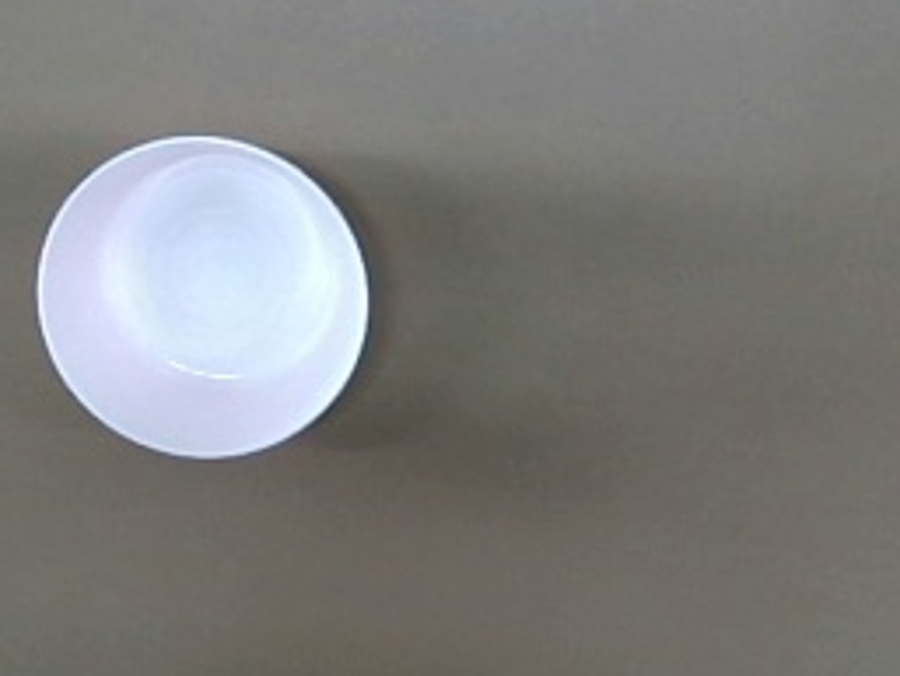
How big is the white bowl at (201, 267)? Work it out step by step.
Real size ≈ 12.2 cm
Edge pixels: (40, 297), (365, 297)
Apparent size = 365 - 40 = 325 px
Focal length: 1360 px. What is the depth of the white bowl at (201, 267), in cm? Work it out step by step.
Depth = focal length * real size / apparent size = 1360 * 12.2 / 325 = 51.1 cm
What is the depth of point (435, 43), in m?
0.51
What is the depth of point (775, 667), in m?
0.57
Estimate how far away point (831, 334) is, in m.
0.54
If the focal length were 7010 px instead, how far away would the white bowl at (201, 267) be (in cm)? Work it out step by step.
Depth = focal length * real size / apparent size = 7010 * 12.2 / 325 = 263.1 cm
